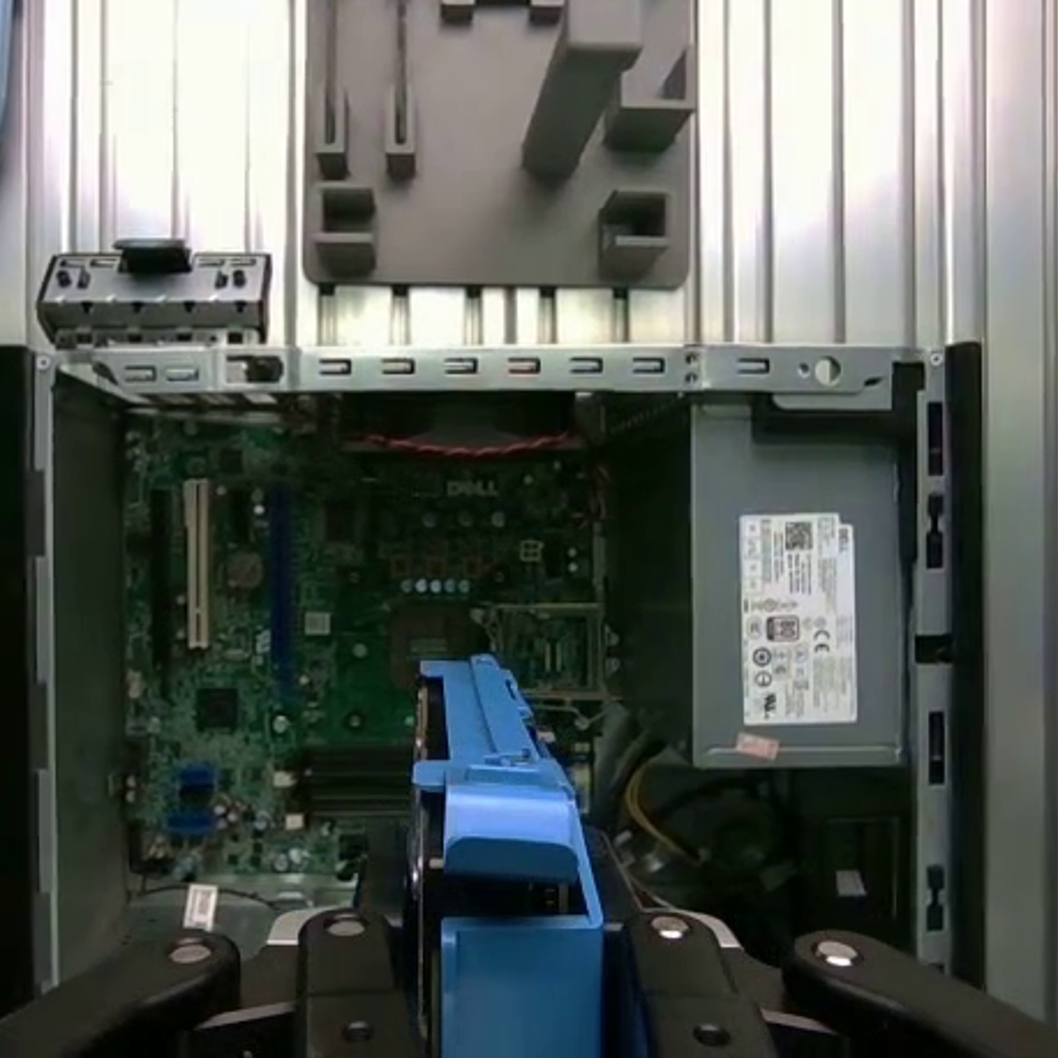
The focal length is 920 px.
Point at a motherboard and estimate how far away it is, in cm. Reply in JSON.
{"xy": [303, 562], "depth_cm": 47.1}
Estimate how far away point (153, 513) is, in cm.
46.5
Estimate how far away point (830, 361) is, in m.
0.325
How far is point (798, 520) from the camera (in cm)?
33.5
